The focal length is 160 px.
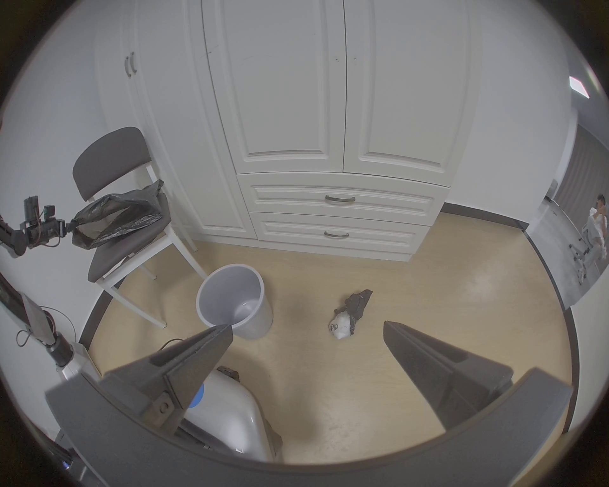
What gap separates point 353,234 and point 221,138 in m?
0.645

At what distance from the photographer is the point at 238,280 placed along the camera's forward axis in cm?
58.2

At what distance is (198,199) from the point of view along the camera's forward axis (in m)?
0.709

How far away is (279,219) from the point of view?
0.720 m

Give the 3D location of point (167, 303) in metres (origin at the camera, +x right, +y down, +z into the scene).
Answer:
(-0.714, 0.310, 0.679)

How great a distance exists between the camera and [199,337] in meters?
0.064

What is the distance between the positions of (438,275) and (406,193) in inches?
20.56

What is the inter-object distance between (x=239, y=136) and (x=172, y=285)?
33.14 inches

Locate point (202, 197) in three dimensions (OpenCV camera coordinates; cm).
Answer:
(-48.5, -22.4, 69.7)

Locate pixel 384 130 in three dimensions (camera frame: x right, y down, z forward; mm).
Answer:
(232, -329, 385)

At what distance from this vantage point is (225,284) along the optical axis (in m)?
0.569

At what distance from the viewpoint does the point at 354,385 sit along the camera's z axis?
443mm

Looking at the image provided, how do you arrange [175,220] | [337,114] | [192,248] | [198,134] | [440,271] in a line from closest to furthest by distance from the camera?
[337,114]
[198,134]
[440,271]
[175,220]
[192,248]

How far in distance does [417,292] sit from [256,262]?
815mm

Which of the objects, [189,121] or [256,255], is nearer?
[189,121]

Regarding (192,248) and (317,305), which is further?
(192,248)

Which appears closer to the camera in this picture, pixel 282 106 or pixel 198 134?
pixel 282 106

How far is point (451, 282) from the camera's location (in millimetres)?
661

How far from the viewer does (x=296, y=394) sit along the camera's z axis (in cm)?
43.7

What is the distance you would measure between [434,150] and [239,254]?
98.3 cm

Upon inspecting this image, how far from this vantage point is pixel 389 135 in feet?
1.282

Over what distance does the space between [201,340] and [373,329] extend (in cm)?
67.3

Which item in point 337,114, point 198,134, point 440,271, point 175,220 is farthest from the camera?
point 175,220
